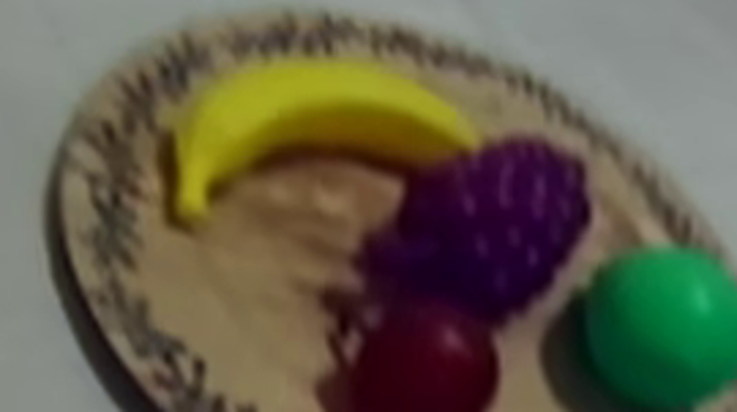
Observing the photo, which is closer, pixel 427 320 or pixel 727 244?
pixel 427 320

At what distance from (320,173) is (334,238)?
3.8 centimetres

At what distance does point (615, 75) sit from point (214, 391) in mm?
384

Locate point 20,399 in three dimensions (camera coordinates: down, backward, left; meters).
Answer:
(0.062, -0.326, 0.112)

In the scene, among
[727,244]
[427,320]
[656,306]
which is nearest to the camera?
[427,320]

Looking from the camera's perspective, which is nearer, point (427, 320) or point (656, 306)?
point (427, 320)

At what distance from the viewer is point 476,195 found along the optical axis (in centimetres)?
40.0

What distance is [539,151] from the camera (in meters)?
0.433

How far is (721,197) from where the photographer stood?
580 mm

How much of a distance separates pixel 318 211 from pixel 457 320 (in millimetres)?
106

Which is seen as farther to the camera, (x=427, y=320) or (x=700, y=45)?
(x=700, y=45)

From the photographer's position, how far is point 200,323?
369 mm

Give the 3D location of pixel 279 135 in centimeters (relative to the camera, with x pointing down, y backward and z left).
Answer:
(-2.9, -43.8, 3.7)

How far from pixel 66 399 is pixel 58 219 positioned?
3.29 inches

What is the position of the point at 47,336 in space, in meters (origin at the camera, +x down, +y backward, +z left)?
(0.044, -0.349, 0.110)

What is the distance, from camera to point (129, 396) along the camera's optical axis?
0.342 m

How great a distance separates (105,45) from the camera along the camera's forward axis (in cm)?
48.0

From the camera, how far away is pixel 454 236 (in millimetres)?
396

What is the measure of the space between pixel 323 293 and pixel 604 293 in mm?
111

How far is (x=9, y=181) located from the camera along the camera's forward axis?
1.297 feet

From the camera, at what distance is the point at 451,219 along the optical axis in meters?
0.396

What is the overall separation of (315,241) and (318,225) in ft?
0.036

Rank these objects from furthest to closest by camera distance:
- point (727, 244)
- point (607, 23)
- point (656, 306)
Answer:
point (607, 23), point (727, 244), point (656, 306)
